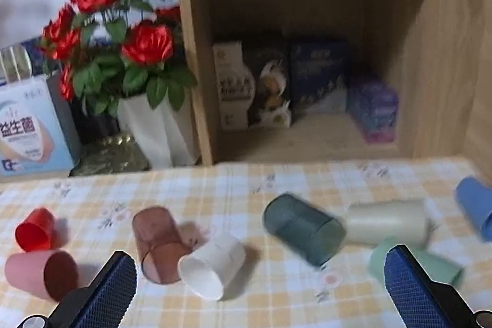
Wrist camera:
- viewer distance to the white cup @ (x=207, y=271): 382 millimeters
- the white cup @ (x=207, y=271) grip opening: 54 millimeters
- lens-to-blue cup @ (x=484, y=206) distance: 398 millimeters
